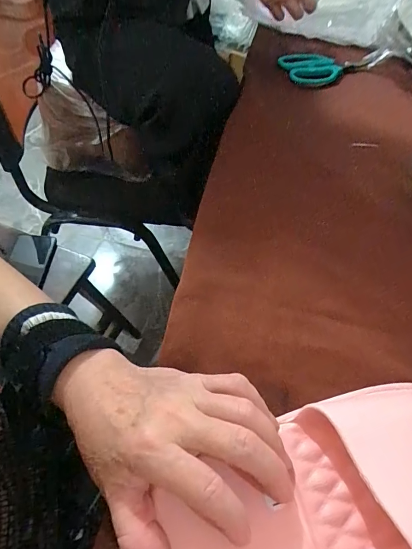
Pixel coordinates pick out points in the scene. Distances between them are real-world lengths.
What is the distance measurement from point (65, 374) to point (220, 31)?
6.494 ft

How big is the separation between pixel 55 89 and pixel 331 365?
0.753m

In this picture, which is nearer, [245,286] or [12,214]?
[245,286]

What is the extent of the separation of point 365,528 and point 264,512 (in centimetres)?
5.9

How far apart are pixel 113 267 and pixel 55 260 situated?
0.740 metres

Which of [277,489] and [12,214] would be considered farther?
[12,214]

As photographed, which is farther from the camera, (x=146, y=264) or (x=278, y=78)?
(x=146, y=264)

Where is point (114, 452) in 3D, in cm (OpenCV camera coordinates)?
(-5.0, 9.6, 20.0)

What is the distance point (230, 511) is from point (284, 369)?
11.1 centimetres

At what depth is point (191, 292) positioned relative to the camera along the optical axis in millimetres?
306

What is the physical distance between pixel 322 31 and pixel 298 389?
0.565 metres

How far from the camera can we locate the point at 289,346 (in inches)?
11.25

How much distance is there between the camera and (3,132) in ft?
2.476

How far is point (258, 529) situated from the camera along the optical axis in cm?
20.8

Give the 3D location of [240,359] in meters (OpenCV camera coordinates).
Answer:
(0.025, 0.063, 0.272)

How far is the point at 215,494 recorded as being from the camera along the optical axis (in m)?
0.184

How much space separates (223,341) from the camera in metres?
0.278

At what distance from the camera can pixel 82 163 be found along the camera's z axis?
85.1cm

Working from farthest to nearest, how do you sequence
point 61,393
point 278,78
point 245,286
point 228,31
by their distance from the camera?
point 228,31
point 278,78
point 245,286
point 61,393

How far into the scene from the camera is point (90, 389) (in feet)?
0.772

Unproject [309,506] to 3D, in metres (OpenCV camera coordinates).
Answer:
(0.061, 0.137, 0.216)

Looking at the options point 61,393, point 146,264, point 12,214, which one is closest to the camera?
point 61,393

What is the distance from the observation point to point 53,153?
84.1 cm
